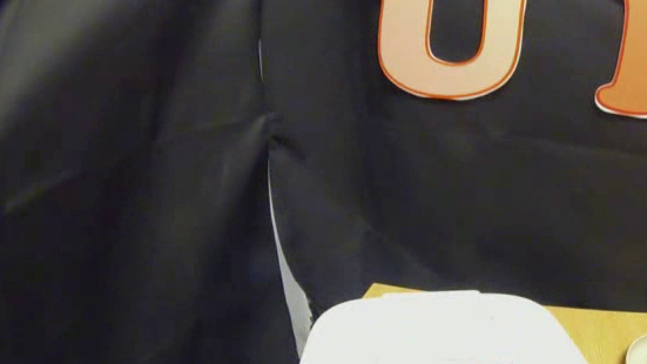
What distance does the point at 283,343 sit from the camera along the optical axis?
3.102ft

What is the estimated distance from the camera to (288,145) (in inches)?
34.39

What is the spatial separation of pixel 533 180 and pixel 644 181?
0.642ft

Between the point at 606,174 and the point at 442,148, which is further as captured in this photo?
the point at 442,148

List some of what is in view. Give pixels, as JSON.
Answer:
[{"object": "rice cooker", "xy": [400, 356]}]

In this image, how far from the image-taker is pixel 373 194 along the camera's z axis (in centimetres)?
79.7

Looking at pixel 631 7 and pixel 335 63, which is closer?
pixel 631 7

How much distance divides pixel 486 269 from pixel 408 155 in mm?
297

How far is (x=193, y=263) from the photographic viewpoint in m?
0.73

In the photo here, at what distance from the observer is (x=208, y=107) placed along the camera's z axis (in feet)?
2.44

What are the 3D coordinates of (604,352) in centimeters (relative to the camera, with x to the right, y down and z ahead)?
(40.4, 30.5, 39.7)

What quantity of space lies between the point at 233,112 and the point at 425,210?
1.562ft

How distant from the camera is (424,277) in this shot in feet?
2.49

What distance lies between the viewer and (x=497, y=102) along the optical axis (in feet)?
1.86

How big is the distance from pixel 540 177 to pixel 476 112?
17.2cm

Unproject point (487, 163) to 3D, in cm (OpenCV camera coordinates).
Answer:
(28.1, -3.9, 60.3)

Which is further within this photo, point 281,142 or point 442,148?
point 281,142

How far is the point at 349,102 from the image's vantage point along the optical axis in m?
0.78
